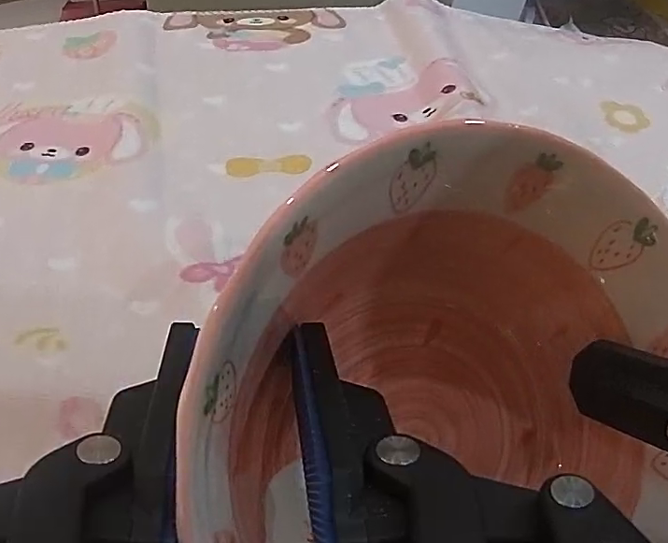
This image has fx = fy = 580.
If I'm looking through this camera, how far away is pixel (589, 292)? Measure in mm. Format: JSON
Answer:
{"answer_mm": 133}
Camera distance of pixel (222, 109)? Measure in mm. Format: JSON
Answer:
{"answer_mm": 249}
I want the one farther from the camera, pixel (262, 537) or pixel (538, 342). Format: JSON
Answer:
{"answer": "pixel (538, 342)"}
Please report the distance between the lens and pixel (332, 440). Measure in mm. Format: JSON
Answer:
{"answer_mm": 87}
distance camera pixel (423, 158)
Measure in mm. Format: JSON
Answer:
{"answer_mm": 108}
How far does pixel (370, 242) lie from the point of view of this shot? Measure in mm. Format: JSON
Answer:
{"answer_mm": 121}
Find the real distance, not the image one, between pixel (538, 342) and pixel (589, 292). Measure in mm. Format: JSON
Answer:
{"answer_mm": 19}
